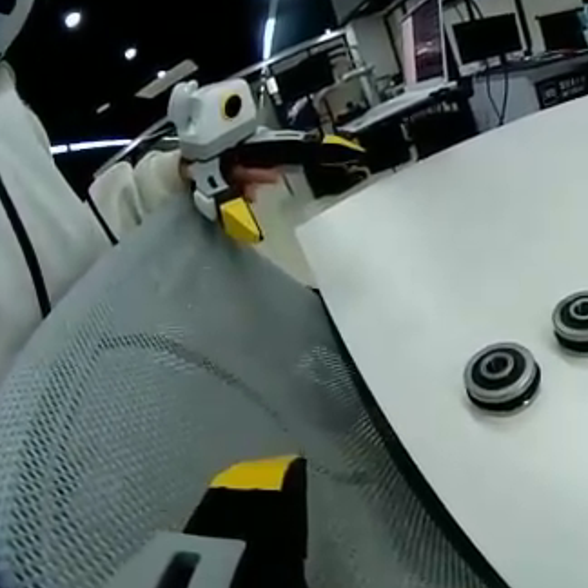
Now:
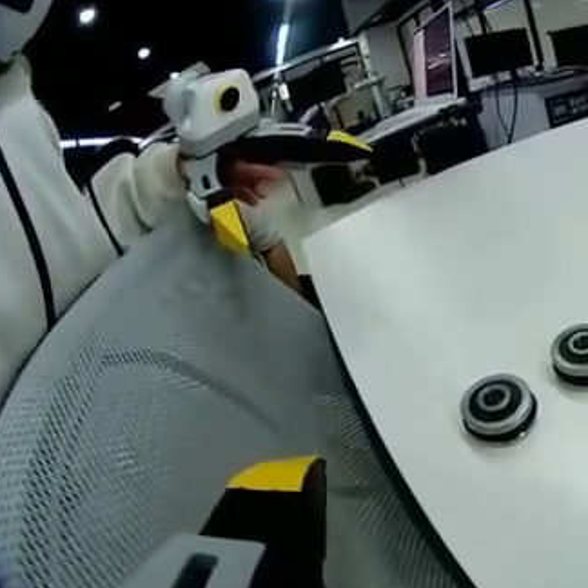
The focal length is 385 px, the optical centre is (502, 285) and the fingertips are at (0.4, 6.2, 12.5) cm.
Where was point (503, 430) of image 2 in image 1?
[506, 397]
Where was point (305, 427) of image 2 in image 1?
[303, 409]
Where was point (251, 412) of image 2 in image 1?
[248, 395]
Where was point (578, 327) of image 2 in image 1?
[578, 294]
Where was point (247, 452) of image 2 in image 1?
[246, 434]
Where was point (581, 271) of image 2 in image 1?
[578, 242]
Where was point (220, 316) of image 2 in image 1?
[218, 300]
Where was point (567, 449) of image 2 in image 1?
[571, 417]
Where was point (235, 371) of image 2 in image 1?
[232, 354]
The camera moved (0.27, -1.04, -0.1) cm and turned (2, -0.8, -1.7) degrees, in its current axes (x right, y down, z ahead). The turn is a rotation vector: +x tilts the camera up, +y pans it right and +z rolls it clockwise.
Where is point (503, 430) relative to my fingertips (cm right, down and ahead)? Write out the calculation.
Match in image 1: (506, 397)
Lens distortion: too large to triangulate
Depth by eye: about 19.9 cm
Right of the camera: about 0.0 cm
Down from the camera: about 7.9 cm
Offset = (right, down, depth) - fingertips = (0.0, 7.9, 19.9) - (0.4, 6.2, 12.5) = (-0.4, 1.7, 7.4) cm
Between the fingers? no
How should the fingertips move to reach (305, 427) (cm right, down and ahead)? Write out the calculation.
Match in image 1: (303, 409)
Lens distortion: too large to triangulate
Depth by eye: about 22.3 cm
Right of the camera: about -13.3 cm
Down from the camera: about 9.6 cm
Offset = (right, down, depth) - fingertips = (-13.3, 9.6, 22.3) - (0.4, 6.2, 12.5) = (-13.7, 3.4, 9.8) cm
Between the fingers? no
